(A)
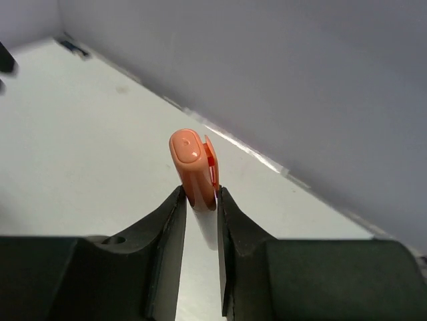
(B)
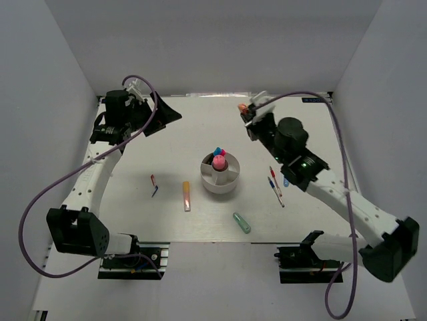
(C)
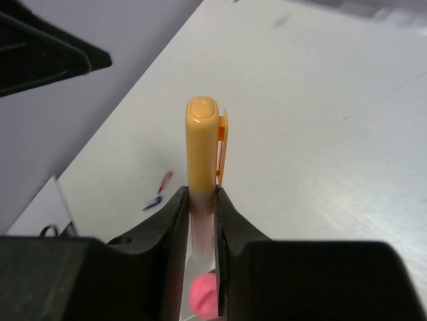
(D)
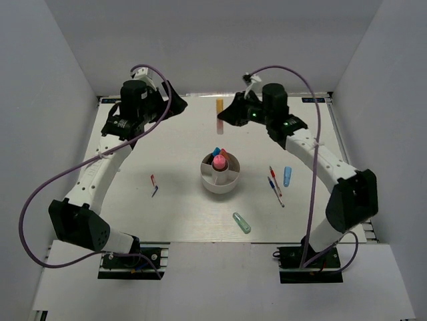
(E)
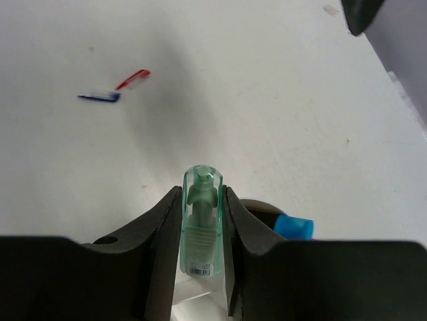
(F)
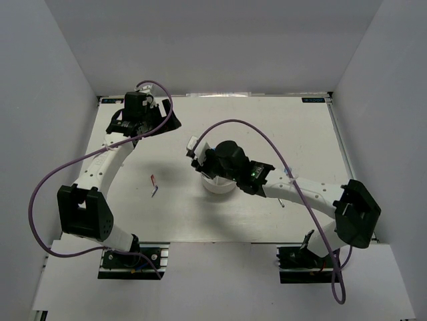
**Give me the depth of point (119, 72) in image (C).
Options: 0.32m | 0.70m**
0.70m

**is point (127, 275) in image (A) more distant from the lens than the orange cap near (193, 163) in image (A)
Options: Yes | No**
No

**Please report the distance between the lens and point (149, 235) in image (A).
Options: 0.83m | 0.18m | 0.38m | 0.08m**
0.08m

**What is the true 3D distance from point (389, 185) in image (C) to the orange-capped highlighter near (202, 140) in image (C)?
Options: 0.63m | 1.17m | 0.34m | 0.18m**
0.34m

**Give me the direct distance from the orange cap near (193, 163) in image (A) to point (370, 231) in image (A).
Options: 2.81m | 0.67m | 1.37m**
0.67m

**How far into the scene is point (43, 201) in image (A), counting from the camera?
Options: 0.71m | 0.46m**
0.46m

